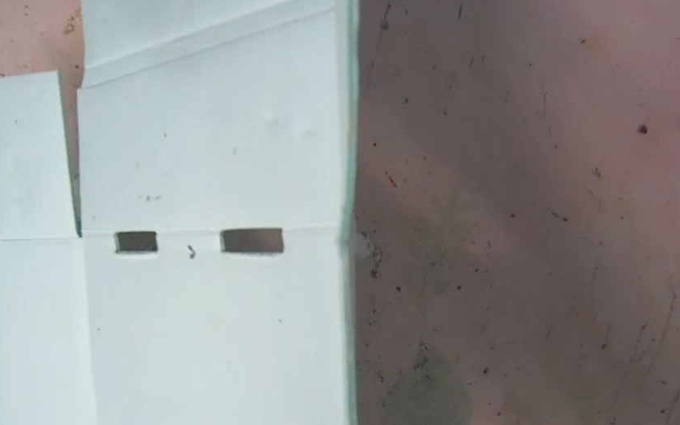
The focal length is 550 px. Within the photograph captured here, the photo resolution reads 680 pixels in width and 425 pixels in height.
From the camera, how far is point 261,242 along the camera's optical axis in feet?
0.394

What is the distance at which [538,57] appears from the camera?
207 mm

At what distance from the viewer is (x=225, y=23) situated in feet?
0.421

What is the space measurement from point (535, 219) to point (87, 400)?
0.508ft

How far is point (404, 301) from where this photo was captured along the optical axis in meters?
0.193

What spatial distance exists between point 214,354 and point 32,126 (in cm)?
9.1

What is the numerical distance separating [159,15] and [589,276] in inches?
5.97

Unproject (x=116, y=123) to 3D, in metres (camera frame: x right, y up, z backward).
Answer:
(-0.057, 0.020, -0.148)

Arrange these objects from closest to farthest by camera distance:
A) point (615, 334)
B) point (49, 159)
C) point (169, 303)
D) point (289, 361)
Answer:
point (289, 361) < point (169, 303) < point (49, 159) < point (615, 334)

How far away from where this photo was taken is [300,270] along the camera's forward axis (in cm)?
11.0

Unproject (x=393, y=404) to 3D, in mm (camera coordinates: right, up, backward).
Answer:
(19, -64, -186)

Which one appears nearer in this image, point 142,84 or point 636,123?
point 142,84

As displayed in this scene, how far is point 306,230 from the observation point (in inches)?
4.34

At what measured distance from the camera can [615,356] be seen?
18.4 cm

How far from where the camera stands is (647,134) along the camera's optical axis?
0.651 ft

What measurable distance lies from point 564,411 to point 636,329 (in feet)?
0.118

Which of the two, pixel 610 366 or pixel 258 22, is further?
pixel 610 366

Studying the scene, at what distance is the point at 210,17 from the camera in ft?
0.430

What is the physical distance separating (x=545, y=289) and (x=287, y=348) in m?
0.114

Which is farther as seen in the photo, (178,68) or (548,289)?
(548,289)

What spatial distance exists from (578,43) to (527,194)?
0.172 ft

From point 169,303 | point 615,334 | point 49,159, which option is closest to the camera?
point 169,303

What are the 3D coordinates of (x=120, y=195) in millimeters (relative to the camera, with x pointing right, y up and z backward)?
(-56, 3, -146)
